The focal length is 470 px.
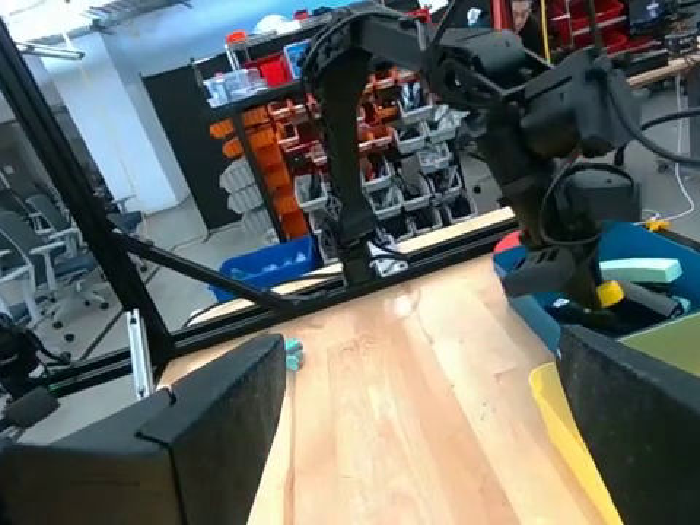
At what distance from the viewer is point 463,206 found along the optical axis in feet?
8.577

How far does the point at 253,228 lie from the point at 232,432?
3.056m

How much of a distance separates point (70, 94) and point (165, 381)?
17.003ft

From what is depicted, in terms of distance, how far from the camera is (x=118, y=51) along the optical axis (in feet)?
15.770

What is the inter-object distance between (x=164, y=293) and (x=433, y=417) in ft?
11.308

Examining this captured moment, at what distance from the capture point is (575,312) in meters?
0.555

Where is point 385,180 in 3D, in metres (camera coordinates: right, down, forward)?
(0.189, -0.426, 2.443)

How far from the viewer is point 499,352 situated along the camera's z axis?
56.0 centimetres

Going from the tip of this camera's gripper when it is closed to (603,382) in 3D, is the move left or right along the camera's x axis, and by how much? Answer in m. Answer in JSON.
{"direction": "right", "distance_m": 0.031}

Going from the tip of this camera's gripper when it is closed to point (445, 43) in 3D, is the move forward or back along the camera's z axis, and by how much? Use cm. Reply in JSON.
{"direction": "forward", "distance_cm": 29.9}

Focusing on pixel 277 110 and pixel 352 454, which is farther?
pixel 277 110

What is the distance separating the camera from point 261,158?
2.798 meters

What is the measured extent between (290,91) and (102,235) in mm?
2011

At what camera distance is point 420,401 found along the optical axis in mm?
526

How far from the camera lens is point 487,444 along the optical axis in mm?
439

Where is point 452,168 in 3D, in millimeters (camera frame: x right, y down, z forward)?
(554, -503, 2502)

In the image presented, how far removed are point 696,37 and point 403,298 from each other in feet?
9.325

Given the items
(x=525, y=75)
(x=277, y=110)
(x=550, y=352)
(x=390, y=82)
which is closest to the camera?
(x=525, y=75)

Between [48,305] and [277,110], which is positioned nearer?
[277,110]

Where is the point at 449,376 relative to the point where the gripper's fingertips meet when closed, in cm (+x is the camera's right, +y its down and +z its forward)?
(10.2, 11.6, 44.0)

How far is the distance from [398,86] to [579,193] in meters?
2.111

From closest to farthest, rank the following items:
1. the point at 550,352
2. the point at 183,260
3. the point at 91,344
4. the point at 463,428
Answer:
the point at 463,428
the point at 550,352
the point at 183,260
the point at 91,344

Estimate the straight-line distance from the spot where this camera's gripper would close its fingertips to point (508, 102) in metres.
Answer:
0.331

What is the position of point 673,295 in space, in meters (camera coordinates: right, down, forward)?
(0.378, 0.038, 0.527)

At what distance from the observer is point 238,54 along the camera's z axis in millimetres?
3513

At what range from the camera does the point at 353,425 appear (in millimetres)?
528

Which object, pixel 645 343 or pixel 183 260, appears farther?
pixel 183 260
